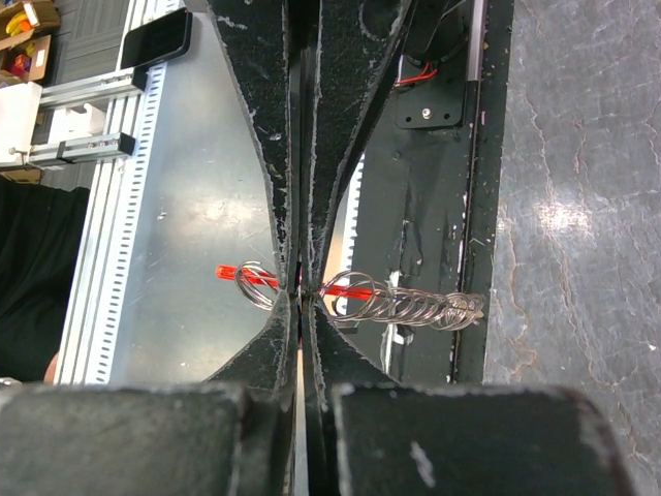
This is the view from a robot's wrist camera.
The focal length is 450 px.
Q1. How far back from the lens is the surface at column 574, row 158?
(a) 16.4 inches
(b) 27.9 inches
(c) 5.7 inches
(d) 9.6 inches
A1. a

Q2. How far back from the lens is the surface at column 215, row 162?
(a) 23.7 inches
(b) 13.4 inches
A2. a

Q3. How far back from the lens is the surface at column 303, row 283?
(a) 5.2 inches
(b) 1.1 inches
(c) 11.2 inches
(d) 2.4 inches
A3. a

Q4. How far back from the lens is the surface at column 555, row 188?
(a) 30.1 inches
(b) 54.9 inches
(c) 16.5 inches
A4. c

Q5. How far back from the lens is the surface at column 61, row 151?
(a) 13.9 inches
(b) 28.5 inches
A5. b

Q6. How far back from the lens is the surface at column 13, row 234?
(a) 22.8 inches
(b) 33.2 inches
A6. b

